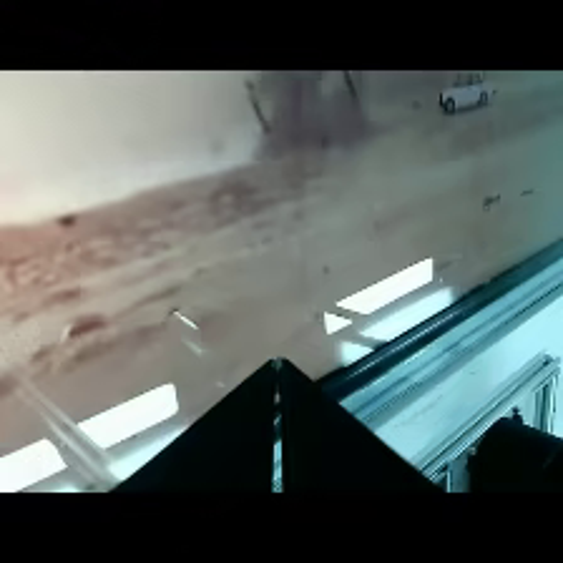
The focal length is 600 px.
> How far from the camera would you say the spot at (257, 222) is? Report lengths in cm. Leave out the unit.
39.4
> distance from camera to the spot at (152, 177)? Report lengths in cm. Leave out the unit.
33.4
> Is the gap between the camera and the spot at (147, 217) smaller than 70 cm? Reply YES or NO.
YES
